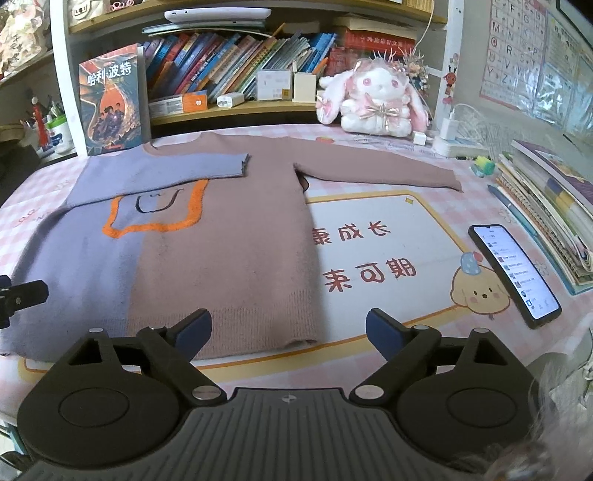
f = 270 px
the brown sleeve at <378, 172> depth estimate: 40.4 cm
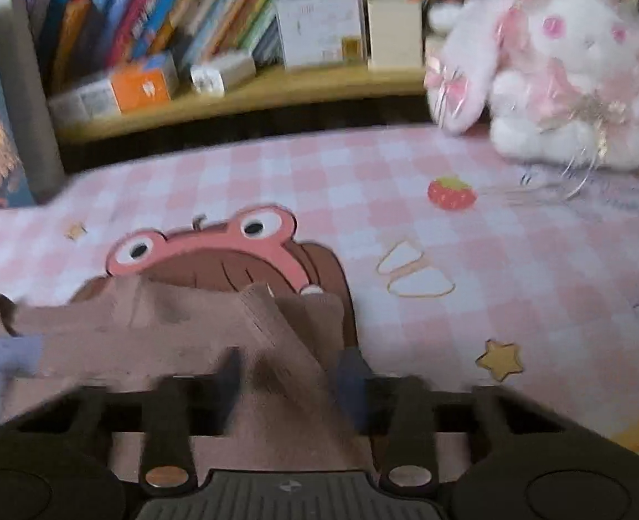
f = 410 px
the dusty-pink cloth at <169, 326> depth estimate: 19.1 cm
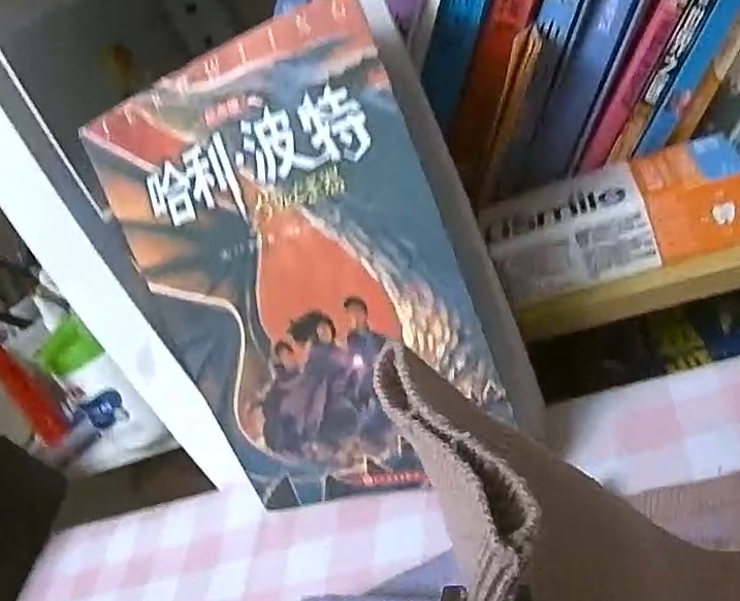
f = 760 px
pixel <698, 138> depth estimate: 39.3 cm
